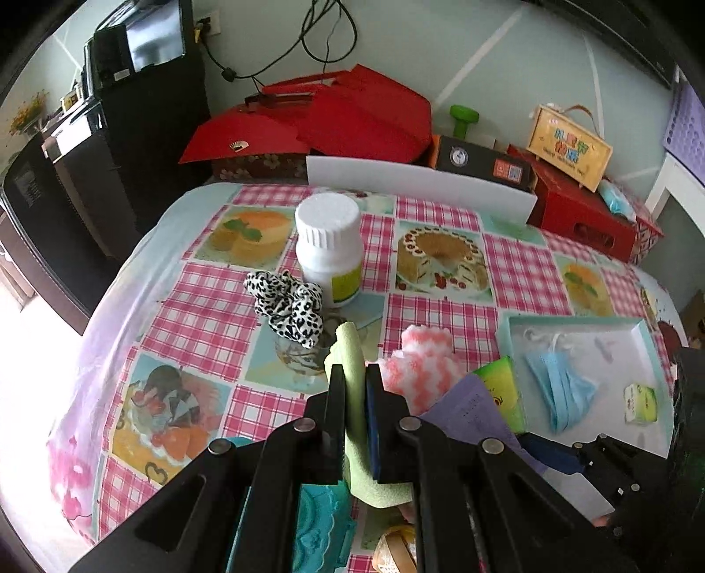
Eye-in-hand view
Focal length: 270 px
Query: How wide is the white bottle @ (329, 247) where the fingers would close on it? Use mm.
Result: 55mm
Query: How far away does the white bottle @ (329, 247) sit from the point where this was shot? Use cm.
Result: 19.6cm
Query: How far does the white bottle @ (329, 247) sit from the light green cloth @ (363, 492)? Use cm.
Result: 16.0cm
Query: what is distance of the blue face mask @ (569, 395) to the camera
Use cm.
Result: 17.7cm
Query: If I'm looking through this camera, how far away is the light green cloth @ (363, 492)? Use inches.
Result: 3.7in
